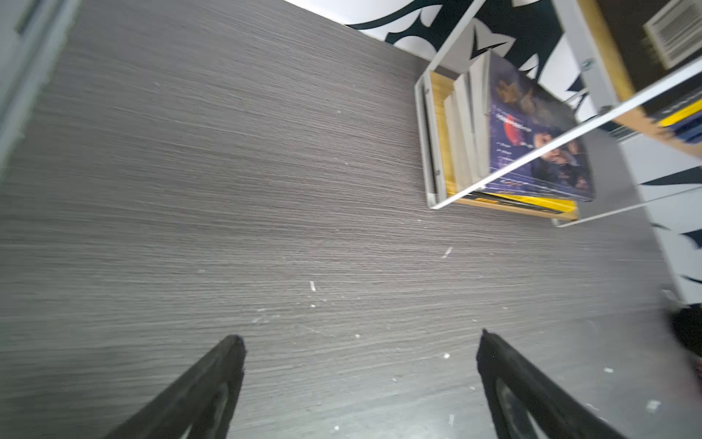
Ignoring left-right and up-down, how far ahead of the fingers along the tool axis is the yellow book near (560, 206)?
Roughly 268 mm.

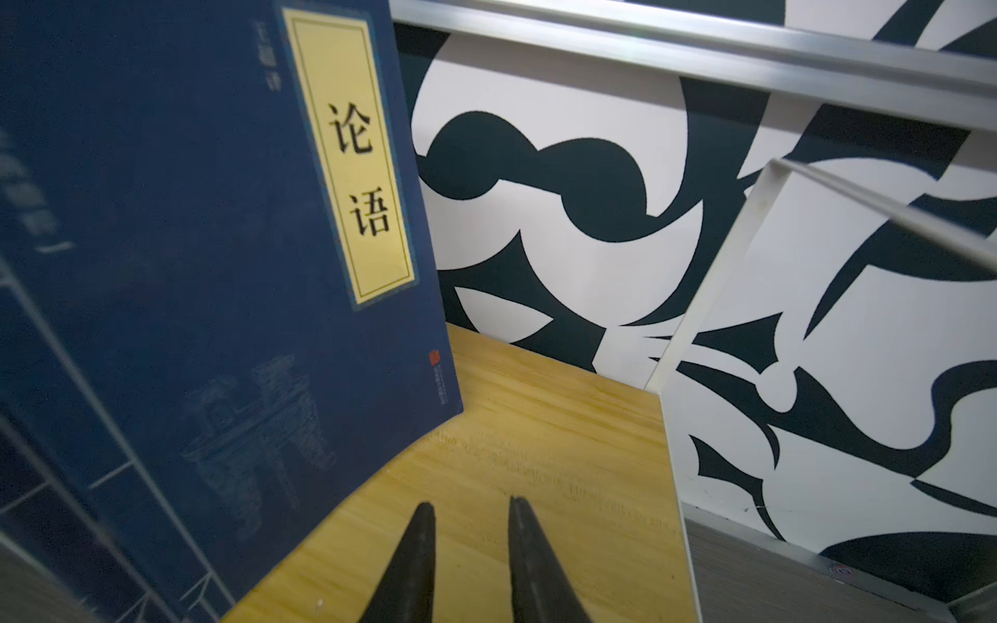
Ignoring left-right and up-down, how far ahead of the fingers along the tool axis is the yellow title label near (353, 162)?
Roughly 85 mm.

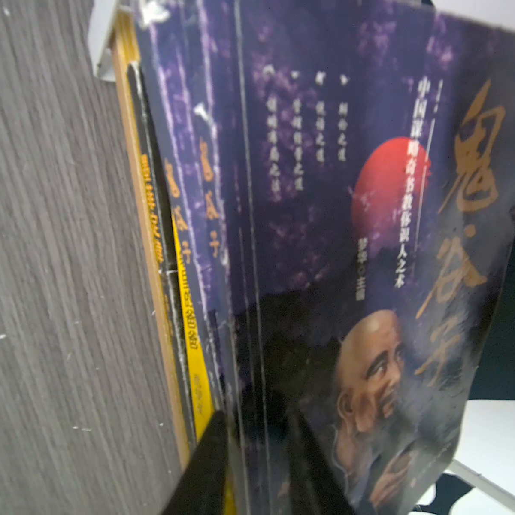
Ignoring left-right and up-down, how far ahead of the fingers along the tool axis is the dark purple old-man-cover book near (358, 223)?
Roughly 16 mm.

